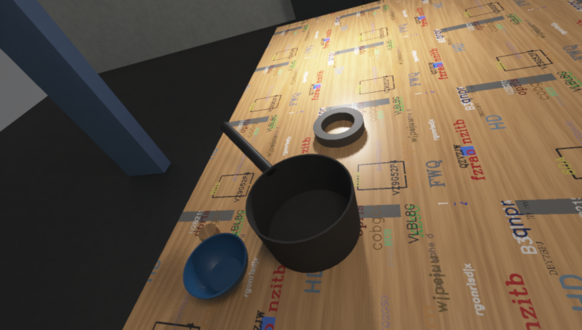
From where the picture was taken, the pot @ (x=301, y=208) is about 0.529 m away.
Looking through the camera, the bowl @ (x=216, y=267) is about 0.495 m away.
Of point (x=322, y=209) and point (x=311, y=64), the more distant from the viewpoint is point (x=311, y=64).
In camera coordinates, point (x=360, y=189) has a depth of 0.525 m.
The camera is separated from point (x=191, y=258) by 0.478 m.
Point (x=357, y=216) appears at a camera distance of 0.442 m.
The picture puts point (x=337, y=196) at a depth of 0.524 m.
